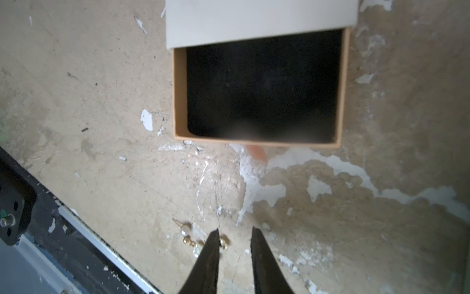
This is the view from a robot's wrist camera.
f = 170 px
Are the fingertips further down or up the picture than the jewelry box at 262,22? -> down
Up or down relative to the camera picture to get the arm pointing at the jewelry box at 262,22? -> up
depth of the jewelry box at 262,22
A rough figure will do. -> about 0.08 m
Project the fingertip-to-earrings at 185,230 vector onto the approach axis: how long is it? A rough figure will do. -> about 0.03 m
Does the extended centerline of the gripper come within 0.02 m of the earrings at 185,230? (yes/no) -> no
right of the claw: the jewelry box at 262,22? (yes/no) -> yes
